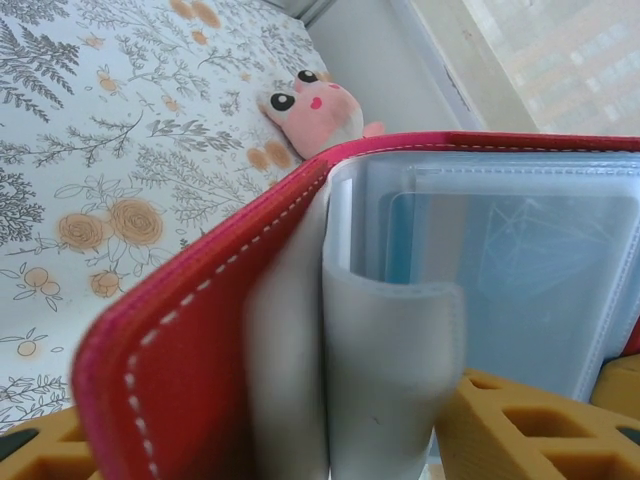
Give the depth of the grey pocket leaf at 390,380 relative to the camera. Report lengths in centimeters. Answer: Somewhere near 6.7 centimeters.
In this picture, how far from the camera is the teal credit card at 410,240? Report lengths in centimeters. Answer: Somewhere near 10.1 centimeters.
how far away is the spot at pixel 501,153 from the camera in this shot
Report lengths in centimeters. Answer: Looks like 9.2 centimeters.
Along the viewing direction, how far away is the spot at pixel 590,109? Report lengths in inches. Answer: Close to 23.2 inches.
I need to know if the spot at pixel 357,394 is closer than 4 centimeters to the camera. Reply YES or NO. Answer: NO
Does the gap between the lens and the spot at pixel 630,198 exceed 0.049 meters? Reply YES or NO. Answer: YES
